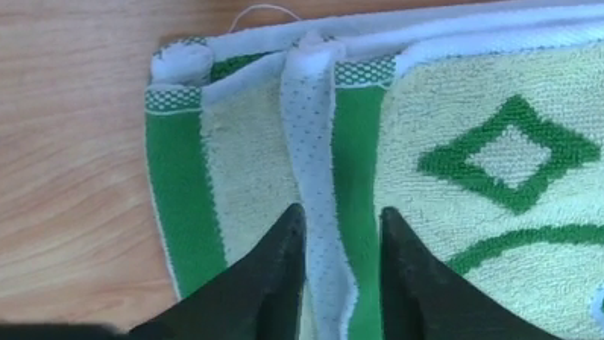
The distance from the camera to the towel @ (603, 154) is 167 mm.
The side-to-side move that centers the gripper on the towel @ (603, 154) is 74 mm to the right.
